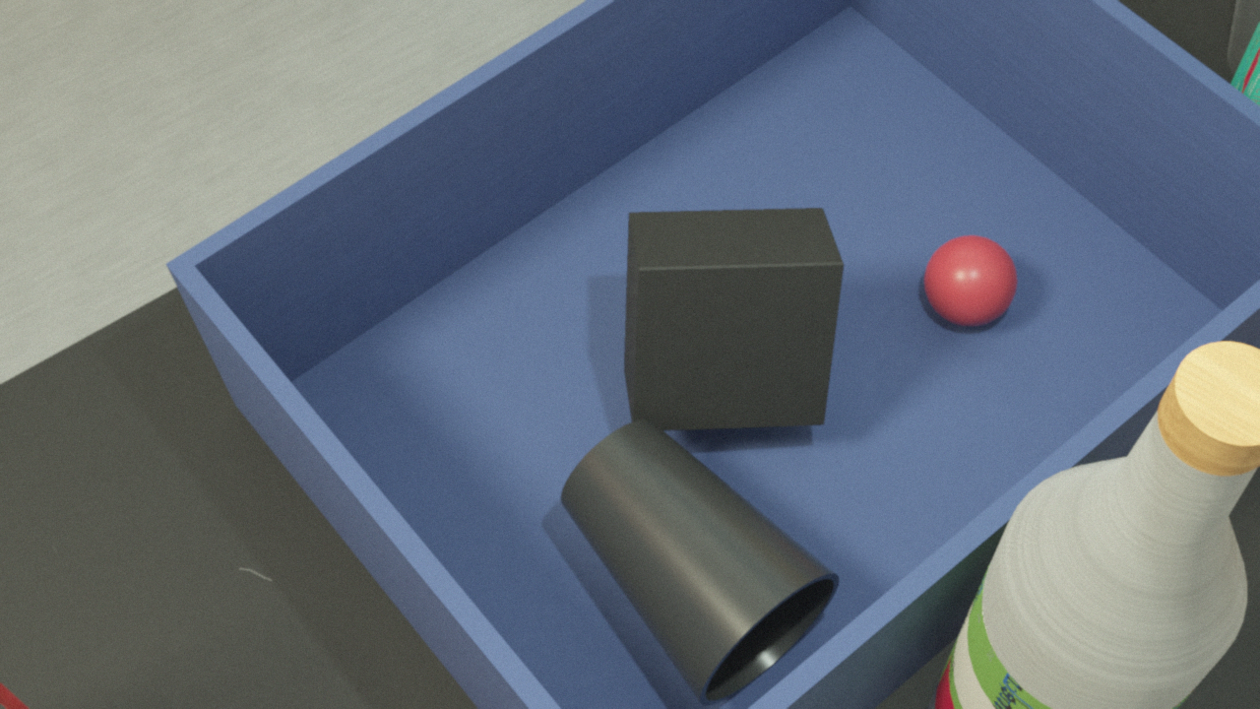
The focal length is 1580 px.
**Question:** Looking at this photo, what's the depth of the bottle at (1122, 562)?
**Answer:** 453 millimetres

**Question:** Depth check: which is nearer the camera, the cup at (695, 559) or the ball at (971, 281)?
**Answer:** The cup

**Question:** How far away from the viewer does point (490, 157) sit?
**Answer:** 732 millimetres

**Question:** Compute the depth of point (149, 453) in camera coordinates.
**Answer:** 736 millimetres

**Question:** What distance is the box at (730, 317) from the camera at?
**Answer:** 659 millimetres

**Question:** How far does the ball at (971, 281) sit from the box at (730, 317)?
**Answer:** 133 millimetres

